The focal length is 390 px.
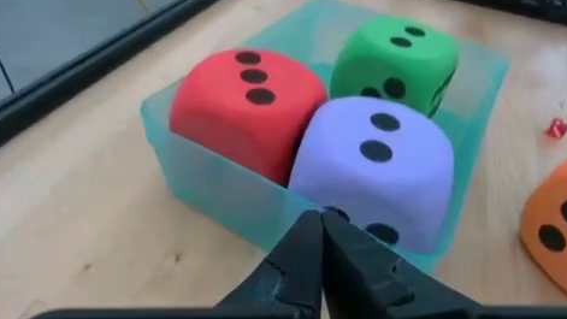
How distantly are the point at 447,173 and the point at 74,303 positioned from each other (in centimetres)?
20.8

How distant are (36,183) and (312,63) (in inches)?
10.70

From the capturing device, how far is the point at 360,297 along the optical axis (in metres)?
0.069

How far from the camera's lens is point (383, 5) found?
56.1 cm

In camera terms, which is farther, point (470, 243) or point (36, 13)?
point (36, 13)

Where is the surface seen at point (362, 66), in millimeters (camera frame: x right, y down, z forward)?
(59, -69, 290)

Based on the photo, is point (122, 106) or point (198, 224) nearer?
point (198, 224)

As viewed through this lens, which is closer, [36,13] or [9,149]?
[9,149]

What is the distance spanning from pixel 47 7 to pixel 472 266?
259.7 centimetres

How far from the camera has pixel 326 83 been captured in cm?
38.5

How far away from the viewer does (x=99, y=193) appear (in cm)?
26.3

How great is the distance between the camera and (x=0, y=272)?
0.706 ft

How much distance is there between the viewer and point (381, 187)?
185 mm

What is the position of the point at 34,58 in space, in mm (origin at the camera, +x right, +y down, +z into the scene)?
(-1176, -477, 1818)

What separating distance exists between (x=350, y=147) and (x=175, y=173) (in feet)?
0.377

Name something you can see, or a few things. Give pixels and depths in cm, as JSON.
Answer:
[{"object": "tray", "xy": [211, 173], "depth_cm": 22.2}]

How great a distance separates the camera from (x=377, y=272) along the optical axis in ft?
0.229

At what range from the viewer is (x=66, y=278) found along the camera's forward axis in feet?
0.711
